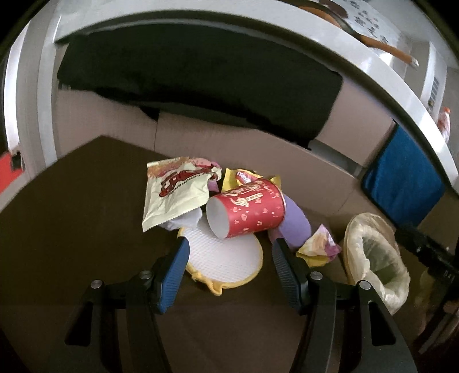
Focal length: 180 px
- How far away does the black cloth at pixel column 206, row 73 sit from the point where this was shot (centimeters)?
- 22.9 centimeters.
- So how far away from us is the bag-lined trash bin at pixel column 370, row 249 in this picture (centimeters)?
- 34.5 centimeters.
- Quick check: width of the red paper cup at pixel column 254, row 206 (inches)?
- 2.2 inches.
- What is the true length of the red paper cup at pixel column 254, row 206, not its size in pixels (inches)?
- 3.8 inches.
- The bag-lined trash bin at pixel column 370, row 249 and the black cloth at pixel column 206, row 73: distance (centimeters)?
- 54.7 centimeters.
